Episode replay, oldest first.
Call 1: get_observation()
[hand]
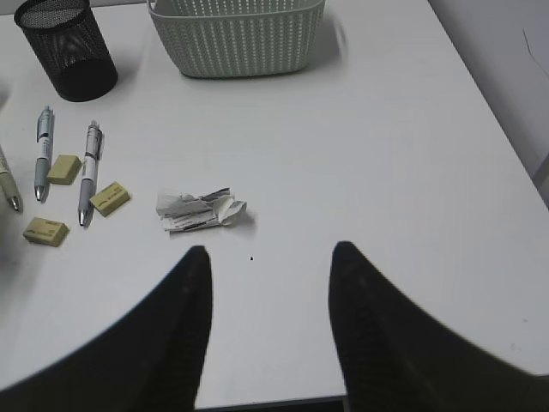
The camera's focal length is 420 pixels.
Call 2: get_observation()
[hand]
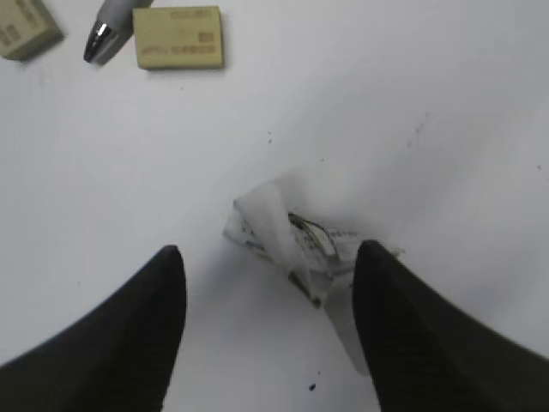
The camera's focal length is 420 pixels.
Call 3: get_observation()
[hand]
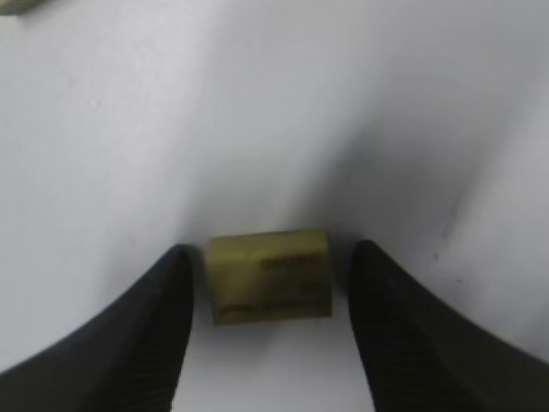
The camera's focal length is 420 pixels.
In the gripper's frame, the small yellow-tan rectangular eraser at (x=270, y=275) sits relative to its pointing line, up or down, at 1.0 cm up.
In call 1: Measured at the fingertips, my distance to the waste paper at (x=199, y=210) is 27.5 cm.
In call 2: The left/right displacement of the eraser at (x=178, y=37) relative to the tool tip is 3.2 cm to the left.
